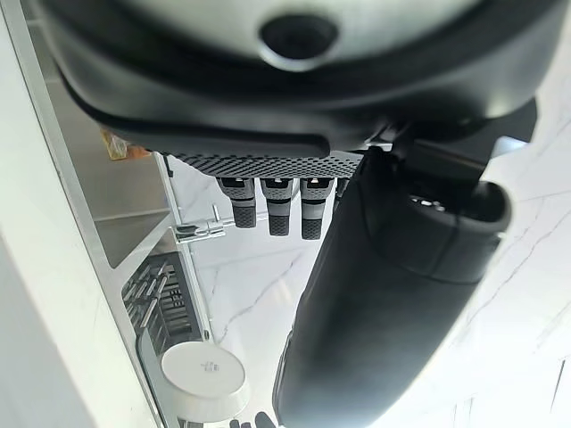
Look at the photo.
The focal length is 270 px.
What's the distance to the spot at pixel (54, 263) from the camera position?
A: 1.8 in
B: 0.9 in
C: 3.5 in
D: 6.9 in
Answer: D
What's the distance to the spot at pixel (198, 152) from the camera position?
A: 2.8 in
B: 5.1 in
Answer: A
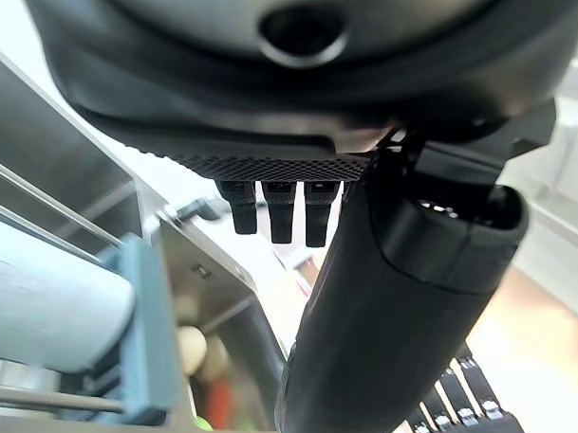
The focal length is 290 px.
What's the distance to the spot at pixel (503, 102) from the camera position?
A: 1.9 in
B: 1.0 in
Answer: A
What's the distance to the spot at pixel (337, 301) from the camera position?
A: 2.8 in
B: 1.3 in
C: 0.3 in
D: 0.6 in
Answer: A
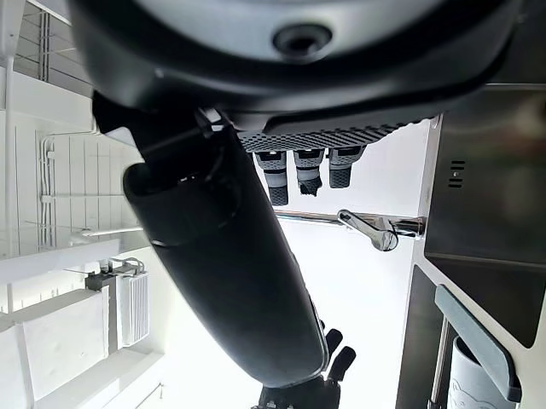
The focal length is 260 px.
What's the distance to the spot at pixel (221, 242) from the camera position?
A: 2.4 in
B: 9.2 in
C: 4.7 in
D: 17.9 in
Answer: A
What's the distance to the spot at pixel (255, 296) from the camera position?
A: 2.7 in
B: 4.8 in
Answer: A
